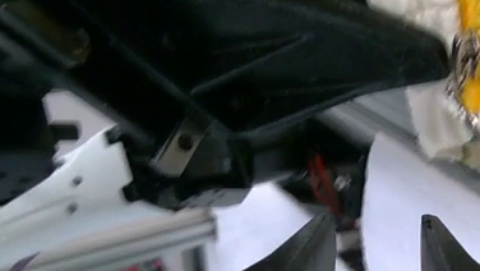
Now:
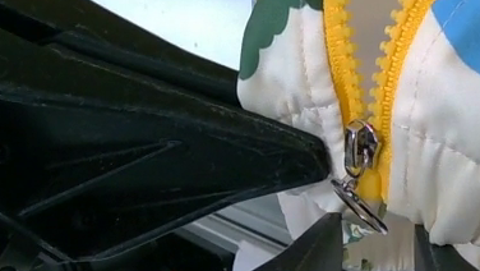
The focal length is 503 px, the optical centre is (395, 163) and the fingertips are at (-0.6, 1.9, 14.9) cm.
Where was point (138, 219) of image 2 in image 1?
[282, 103]
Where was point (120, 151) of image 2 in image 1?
[265, 41]
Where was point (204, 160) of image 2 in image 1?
[335, 53]
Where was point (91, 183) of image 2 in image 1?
[242, 69]
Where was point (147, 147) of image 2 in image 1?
[286, 39]
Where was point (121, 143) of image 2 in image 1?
[265, 34]
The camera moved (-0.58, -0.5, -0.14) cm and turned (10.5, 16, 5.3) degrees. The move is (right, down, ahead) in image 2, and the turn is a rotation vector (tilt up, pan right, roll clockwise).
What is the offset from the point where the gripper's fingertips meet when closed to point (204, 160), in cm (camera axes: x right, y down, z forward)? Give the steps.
In image 1: (335, 53)
Lens distortion: small
With the camera's turn undone = (335, 53) rotated by (-10.5, -16, -5.3) degrees = (180, 156)
Parallax in x = 180 - 204 = -24 px
Pixels from centre = 180 - 395 = -215 px
Depth = (focal length · move right - pixels from centre · move ahead) / parallax = (503 · (-0.58) - (-215) · (-0.14)) / (-24) = (-291.74 - 30.1) / (-24) = -321.84 / (-24) = 13.4 cm
Right of the camera = (x - centre x) · depth / focal length = (204 - 395) · 13.4 / 503 = -5.1 cm
Down from the camera = (y - centre y) · depth / focal length = (160 - 163) · 13.4 / 503 = -0.1 cm
Offset = (right, down, depth) - fingertips = (-5.1, -0.1, 13.4) - (-0.6, 1.9, 14.9) = (-4.5, -2.0, -1.5) cm
Between the fingers? no
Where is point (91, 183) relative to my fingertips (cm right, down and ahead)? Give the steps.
In image 1: (242, 69)
Lens distortion: too large to triangulate
Estimated depth ≈ 13.4 cm
Right of the camera = (x - centre x) · depth / focal length = (91 - 395) · 13.4 / 503 = -8.1 cm
Down from the camera = (y - centre y) · depth / focal length = (183 - 163) · 13.4 / 503 = 0.5 cm
Offset = (right, down, depth) - fingertips = (-8.1, 0.5, 13.4) - (-0.6, 1.9, 14.9) = (-7.5, -1.4, -1.5) cm
Between the fingers? no
